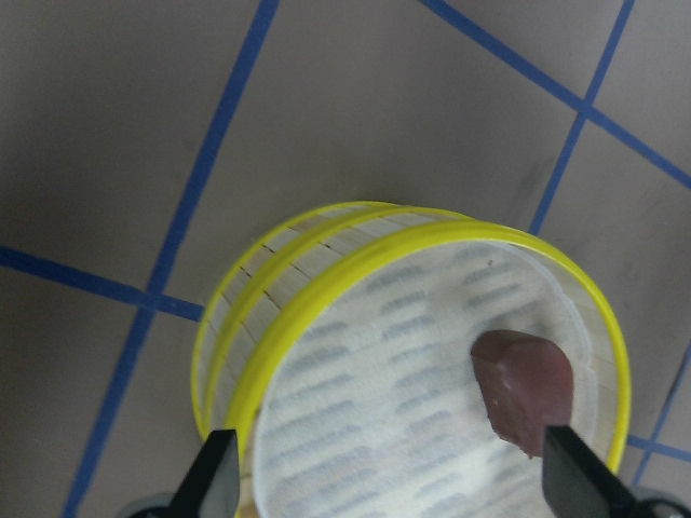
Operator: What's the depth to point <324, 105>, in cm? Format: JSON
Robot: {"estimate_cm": 30.8}
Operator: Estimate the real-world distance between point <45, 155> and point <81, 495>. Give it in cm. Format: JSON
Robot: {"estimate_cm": 19.8}
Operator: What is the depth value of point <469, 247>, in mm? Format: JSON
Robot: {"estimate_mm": 260}
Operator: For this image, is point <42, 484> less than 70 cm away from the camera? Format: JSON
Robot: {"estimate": true}
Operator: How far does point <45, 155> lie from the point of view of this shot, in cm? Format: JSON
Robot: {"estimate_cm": 25.9}
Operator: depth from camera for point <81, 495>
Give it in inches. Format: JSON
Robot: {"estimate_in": 11.6}
